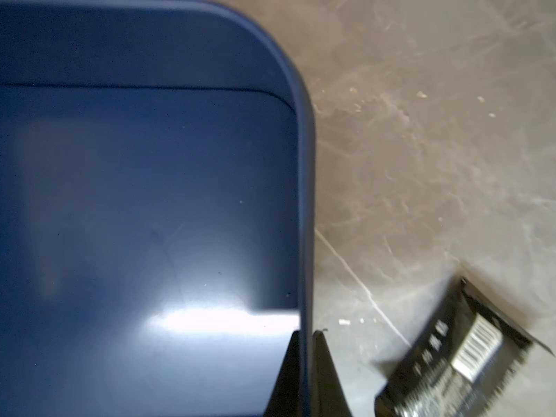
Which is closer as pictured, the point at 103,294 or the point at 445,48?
the point at 445,48

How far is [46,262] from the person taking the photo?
0.136m

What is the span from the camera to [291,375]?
0.064 meters

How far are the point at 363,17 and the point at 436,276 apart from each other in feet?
0.411

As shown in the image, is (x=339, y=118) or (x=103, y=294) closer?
(x=339, y=118)

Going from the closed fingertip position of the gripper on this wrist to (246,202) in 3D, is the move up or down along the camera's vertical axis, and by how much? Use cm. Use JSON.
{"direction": "up", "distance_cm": 5.4}

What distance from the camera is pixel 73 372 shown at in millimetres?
143

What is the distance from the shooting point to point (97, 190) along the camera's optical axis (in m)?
0.130

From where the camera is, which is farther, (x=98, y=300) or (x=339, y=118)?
(x=98, y=300)

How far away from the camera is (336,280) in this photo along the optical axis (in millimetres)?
121

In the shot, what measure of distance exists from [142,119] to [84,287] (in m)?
0.090

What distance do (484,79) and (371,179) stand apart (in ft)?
0.228

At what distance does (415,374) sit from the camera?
0.371 feet

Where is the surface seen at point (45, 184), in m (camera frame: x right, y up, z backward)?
(-0.117, 0.012, -0.131)

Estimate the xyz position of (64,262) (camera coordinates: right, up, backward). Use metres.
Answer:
(-0.112, -0.027, -0.136)

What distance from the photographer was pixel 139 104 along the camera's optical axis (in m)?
0.122

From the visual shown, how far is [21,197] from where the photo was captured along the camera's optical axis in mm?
133

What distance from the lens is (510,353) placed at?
10.4 centimetres

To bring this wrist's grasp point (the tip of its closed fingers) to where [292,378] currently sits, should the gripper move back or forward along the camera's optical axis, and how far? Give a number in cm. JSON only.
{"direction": "back", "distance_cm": 3.1}

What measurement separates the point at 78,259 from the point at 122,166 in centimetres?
5.3

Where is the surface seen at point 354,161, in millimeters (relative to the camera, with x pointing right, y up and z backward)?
(39, 22, -114)

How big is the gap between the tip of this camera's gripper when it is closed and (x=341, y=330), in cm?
4.0

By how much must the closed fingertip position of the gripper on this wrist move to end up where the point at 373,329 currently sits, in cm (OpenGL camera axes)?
(4.2, -1.1, -2.8)

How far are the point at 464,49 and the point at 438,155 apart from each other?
4.7 centimetres

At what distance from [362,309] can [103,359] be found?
0.147m
